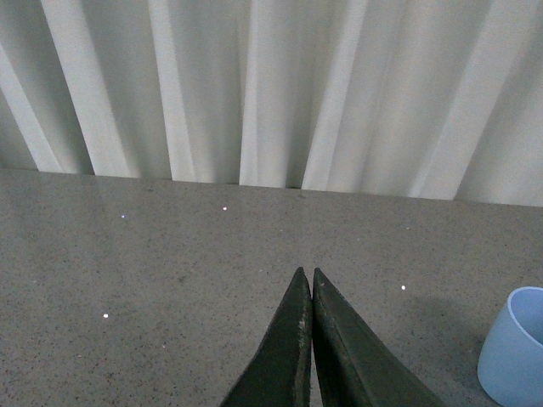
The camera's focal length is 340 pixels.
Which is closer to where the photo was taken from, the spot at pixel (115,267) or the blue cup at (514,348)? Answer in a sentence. That would be the blue cup at (514,348).
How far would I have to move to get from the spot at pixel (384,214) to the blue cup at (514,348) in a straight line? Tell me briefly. About 32.5 centimeters.
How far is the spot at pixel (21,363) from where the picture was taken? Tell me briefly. About 33.9 centimeters from the camera.
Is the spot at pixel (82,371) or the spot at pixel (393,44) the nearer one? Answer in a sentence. I'd say the spot at pixel (82,371).
